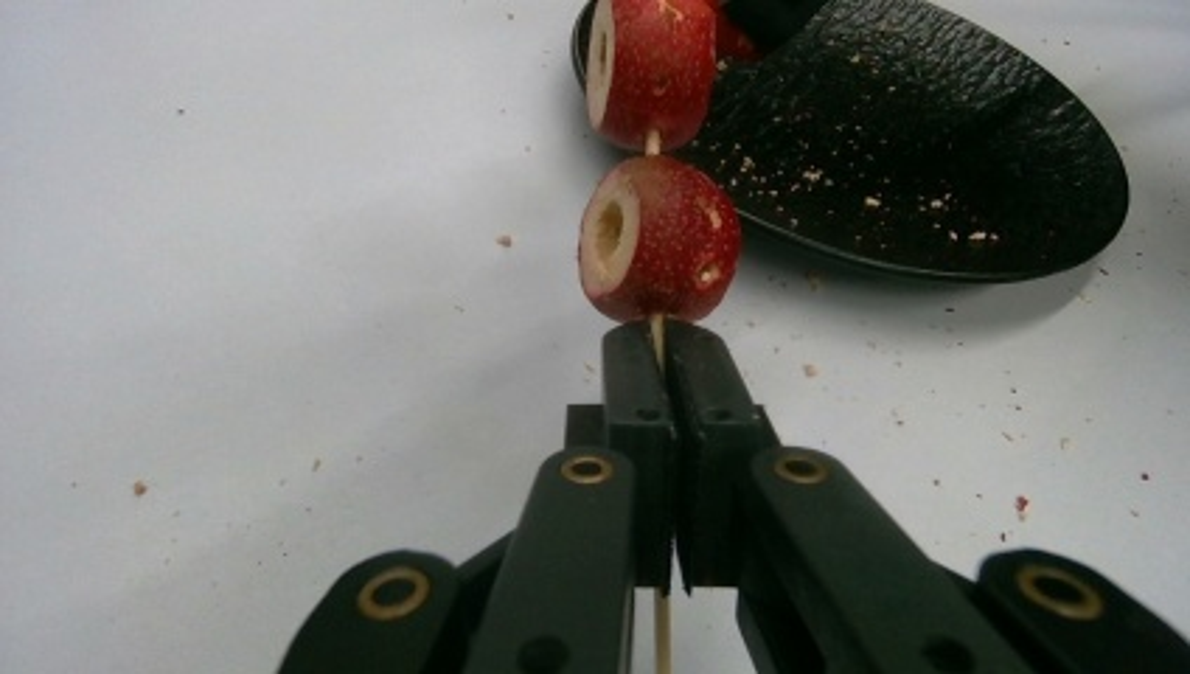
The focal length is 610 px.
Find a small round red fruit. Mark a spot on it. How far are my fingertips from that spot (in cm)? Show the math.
Where the fingertips would meet: at (647, 377), depth ≈ 11.4 cm
Small round red fruit: at (658, 237), depth ≈ 8.4 cm
Ahead = object depth - fingertip depth = 8.4 - 11.4 = -3.0 cm
Right of the fingertips ≈ -0.1 cm
Down from the fingertips ≈ -2.1 cm
Total distance = sqrt(ahead^2 + right^2 + down^2) = sqrt((-3.0)^2 + (-0.1)^2 + (-2.1)^2) = 3.7 cm
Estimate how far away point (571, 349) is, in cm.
16.4
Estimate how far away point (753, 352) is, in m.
0.172
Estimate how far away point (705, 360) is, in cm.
8.7
